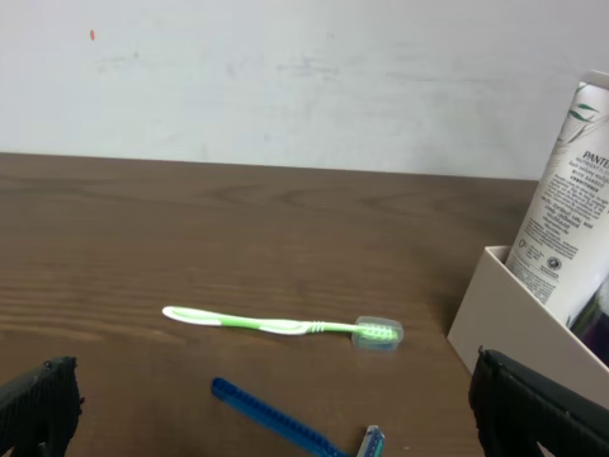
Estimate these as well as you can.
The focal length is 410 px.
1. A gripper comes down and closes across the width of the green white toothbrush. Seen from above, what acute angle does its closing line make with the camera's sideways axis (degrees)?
89
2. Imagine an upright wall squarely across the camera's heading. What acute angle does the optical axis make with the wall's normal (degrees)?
31
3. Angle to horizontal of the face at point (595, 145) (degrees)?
78
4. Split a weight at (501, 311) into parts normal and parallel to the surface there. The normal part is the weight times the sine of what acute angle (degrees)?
1
